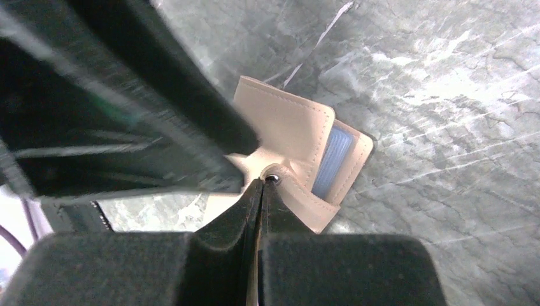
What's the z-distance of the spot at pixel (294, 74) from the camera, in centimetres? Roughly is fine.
approx. 17cm

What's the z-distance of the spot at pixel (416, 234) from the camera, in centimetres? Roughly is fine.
approx. 14cm

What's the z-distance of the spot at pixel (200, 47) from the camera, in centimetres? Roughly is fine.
approx. 20cm

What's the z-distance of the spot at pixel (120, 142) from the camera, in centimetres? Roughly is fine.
approx. 10cm

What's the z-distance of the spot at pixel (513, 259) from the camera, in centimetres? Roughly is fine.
approx. 12cm

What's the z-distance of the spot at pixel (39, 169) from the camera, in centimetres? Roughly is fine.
approx. 10cm

